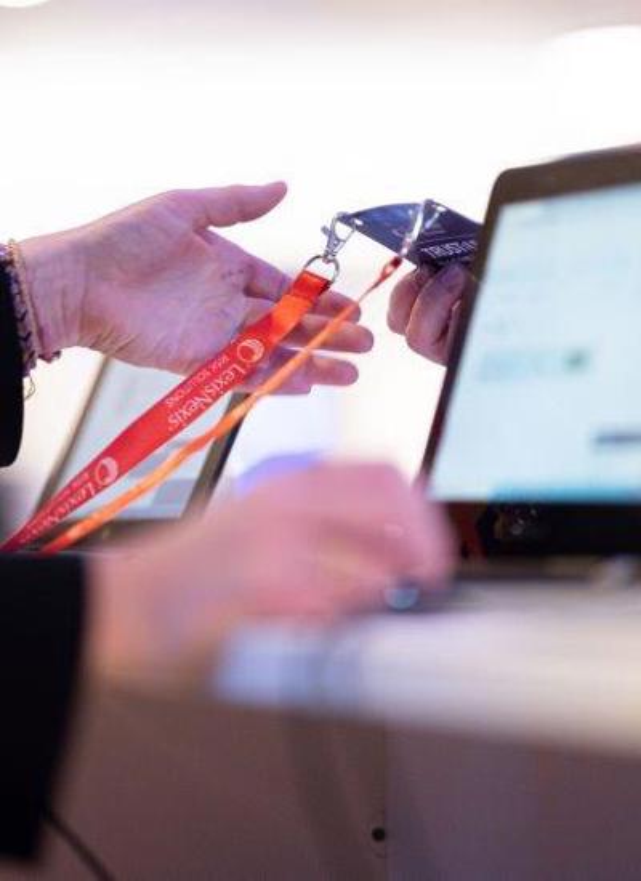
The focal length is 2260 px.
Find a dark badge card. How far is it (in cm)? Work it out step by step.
Position in the image: (431, 236)
Edges: (343, 215), (478, 245)
Apparent size = √((478 − 343)² + (245 − 215)²) = 138 px
Real size ≈ 7.5 cm
Distance = focal length × real size / apparent size = 2260 × 7.5 / 138 = 122.8 cm
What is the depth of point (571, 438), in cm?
109.1
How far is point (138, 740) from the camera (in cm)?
120.3
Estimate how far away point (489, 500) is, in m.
1.112
